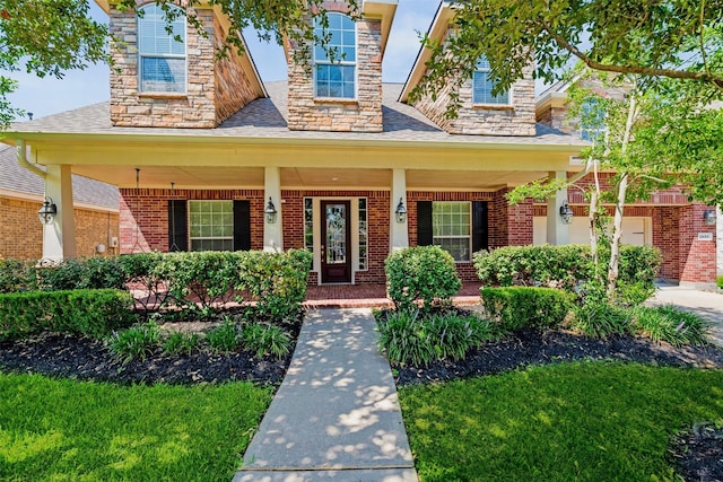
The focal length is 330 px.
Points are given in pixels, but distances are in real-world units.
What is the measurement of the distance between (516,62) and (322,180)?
596 centimetres

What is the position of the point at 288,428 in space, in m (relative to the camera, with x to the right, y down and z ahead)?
(-0.66, 1.71, 3.01)

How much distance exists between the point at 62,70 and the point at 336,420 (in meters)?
6.57

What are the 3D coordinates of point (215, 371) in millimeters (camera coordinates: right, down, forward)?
(-1816, 1627, 4098)

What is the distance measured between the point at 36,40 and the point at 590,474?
7900mm

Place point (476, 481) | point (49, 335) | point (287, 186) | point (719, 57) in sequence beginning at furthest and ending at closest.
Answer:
point (287, 186) → point (49, 335) → point (719, 57) → point (476, 481)

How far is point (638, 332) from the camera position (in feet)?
16.8

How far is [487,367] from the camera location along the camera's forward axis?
422cm

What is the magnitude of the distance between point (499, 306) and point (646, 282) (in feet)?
11.3

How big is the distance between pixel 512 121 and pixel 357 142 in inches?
158

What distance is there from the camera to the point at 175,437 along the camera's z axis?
9.28 feet

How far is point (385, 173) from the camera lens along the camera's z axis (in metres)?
7.80

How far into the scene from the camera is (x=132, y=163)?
6.32 m

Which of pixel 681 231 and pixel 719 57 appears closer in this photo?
pixel 719 57

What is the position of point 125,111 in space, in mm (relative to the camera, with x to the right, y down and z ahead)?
(-4761, -2626, 6672)

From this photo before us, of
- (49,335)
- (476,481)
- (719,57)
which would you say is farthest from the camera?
(49,335)

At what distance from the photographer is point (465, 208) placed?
10.7m

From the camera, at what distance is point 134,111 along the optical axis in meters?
6.70

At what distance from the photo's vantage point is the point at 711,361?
14.8ft

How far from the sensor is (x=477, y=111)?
779cm

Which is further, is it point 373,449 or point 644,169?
point 644,169

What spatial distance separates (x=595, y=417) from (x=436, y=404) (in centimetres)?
149
